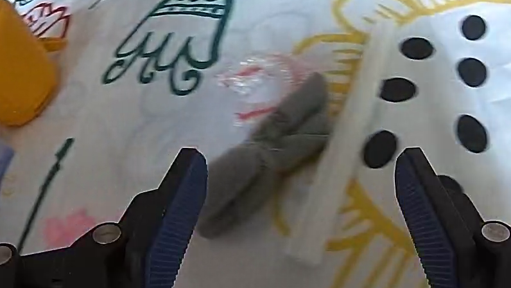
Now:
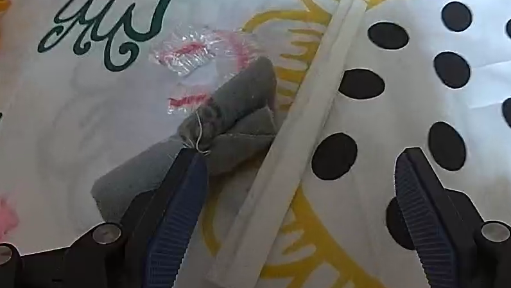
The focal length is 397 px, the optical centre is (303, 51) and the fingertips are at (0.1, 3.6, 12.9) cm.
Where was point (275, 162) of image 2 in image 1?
[332, 157]
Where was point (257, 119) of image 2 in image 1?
[315, 123]
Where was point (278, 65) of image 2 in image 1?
[327, 79]
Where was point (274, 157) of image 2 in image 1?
[330, 153]
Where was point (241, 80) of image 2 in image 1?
[298, 94]
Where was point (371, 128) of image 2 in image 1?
[408, 124]
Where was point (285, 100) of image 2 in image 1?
[335, 108]
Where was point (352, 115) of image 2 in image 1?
[392, 115]
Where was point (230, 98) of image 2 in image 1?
[291, 108]
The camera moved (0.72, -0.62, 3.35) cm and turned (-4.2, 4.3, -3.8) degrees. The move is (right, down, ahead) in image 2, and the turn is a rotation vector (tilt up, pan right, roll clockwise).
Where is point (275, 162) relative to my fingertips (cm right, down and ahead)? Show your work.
In image 1: (332, 157)
Lens distortion: small
Without the rotation = (332, 157) rotated by (4.2, -4.3, 3.8) degrees = (296, 127)
Shift in y = 127 - 162 = -35 px
Pixels from centre = 127 - 51 = 76 px
Depth = (focal length * move down - pixels from centre * move ahead) / shift = (397 * (-0.62) - 76 * 3.35) / (-35) = (-246.14 - 254.6) / (-35) = -500.74 / (-35) = 14.3 cm
Right of the camera = (x - centre x) * depth / focal length = (275 - 303) * 14.3 / 397 = -1.0 cm
Down from the camera = (y - centre y) * depth / focal length = (162 - 51) * 14.3 / 397 = 4.0 cm
From the fingertips = (right, down, depth) - fingertips = (-1.0, 4.0, 14.3) - (0.1, 3.6, 12.9) = (-1.1, 0.4, 1.4) cm
Is that point where the fingertips would close? maybe
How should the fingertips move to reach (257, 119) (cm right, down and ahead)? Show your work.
In image 1: (315, 123)
Lens distortion: small
Without the rotation = (315, 123) rotated by (4.2, -4.3, 3.8) degrees = (281, 93)
Shift in y = 93 - 119 = -26 px
Pixels from centre = 93 - 51 = 42 px
Depth = (focal length * move down - pixels from centre * move ahead) / shift = (397 * (-0.62) - 42 * 3.35) / (-26) = (-246.14 - 140.7) / (-26) = -386.84 / (-26) = 14.9 cm
Right of the camera = (x - centre x) * depth / focal length = (257 - 303) * 14.9 / 397 = -1.7 cm
Down from the camera = (y - centre y) * depth / focal length = (119 - 51) * 14.9 / 397 = 2.6 cm
From the fingertips = (right, down, depth) - fingertips = (-1.7, 2.6, 14.9) - (0.1, 3.6, 12.9) = (-1.8, -1.0, 2.0) cm
Is that point where the fingertips would close? no
